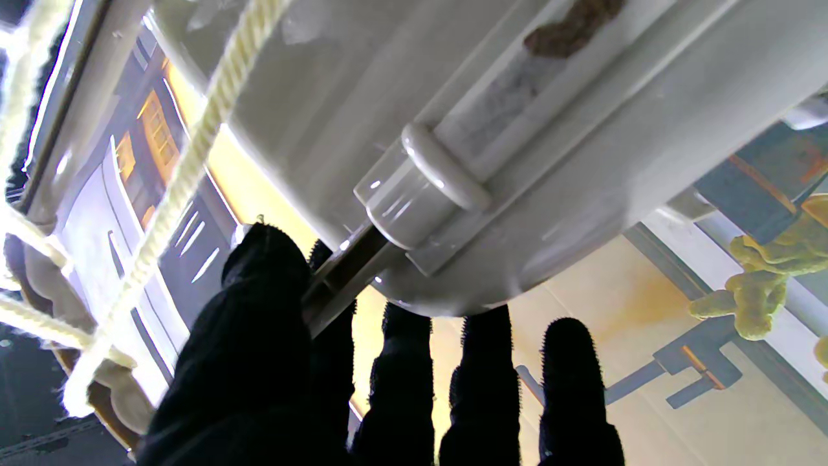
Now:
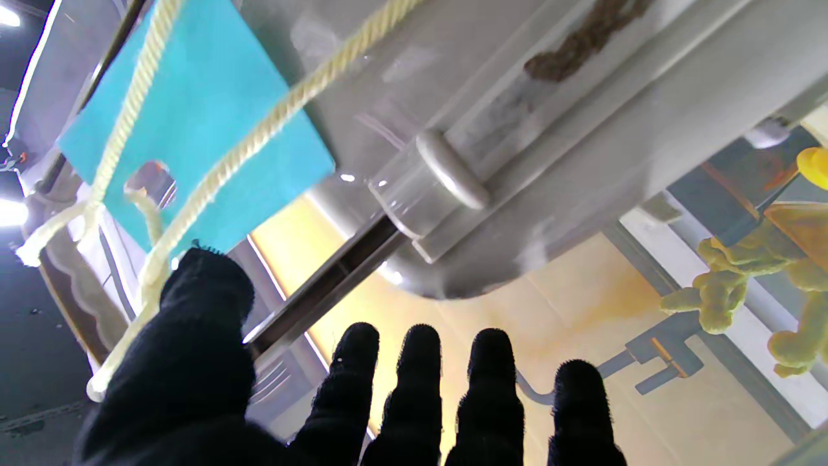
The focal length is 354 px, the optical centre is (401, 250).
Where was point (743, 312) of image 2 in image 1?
[784, 316]
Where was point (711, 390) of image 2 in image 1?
[751, 402]
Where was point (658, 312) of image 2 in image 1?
[689, 318]
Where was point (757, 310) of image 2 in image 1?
[800, 313]
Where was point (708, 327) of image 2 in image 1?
[744, 333]
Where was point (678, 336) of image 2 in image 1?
[712, 343]
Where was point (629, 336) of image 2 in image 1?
[656, 346]
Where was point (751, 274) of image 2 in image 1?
[790, 273]
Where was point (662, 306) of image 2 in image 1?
[693, 311]
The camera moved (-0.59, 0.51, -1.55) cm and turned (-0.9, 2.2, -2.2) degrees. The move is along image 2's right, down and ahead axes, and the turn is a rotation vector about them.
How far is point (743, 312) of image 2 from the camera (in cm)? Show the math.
In image 1: (784, 316)
Lens distortion: too large to triangulate
Depth ≈ 30.4 cm
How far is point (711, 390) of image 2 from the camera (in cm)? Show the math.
In image 1: (751, 402)
Lens distortion: too large to triangulate
Depth ≈ 31.4 cm
